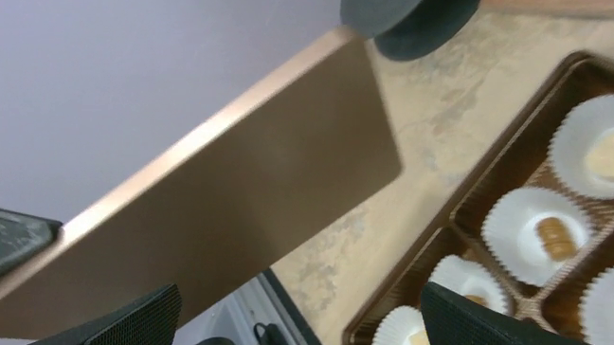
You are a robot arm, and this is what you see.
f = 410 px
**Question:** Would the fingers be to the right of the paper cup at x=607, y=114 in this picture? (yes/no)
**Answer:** no

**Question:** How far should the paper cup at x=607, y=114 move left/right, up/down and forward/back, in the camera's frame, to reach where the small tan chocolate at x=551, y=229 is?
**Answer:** 1.1 inches to the left, 3.3 inches down, 0.8 inches forward

